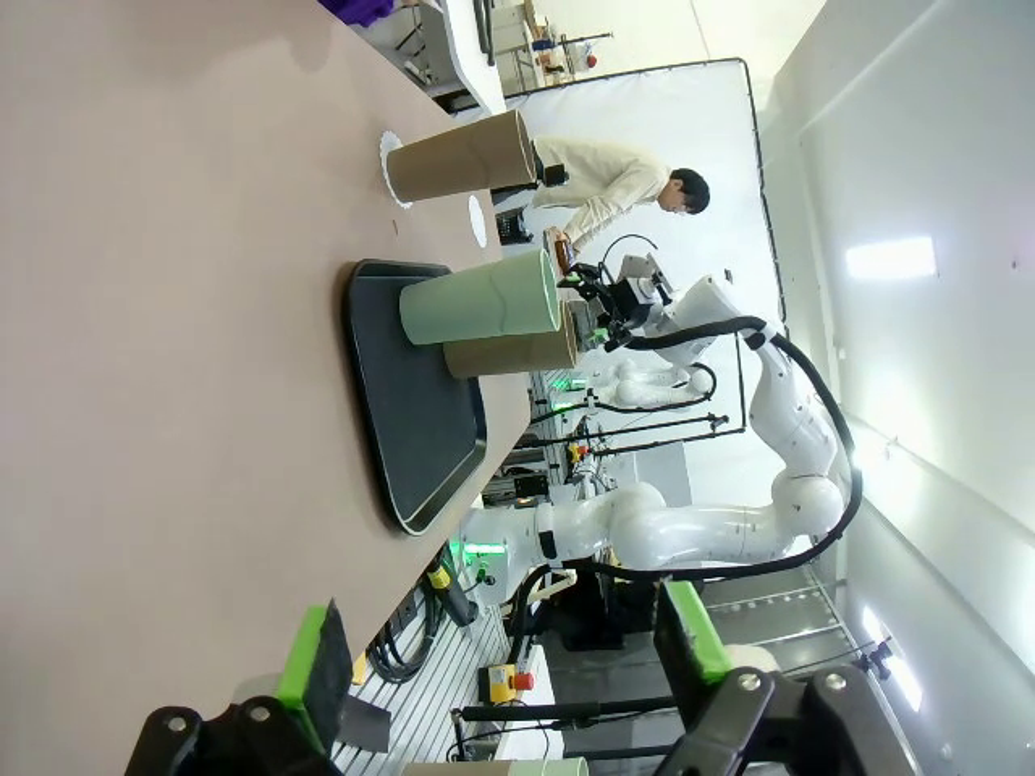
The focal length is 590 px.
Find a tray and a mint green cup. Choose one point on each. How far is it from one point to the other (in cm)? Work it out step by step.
Tray: pixel (424, 469), depth: about 61.0 cm
Mint green cup: pixel (477, 306), depth: about 56.3 cm
Offset across the image: about 17.4 cm
Depth offset = 61.0 - 56.3 = 4.7 cm
Straight-line distance = sqrt(offset across the image^2 + depth offset^2) = sqrt(17.4^2 + 4.7^2) = 18.0 cm
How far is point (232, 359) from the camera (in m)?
0.329
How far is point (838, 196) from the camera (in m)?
3.447
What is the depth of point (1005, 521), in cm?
211.5
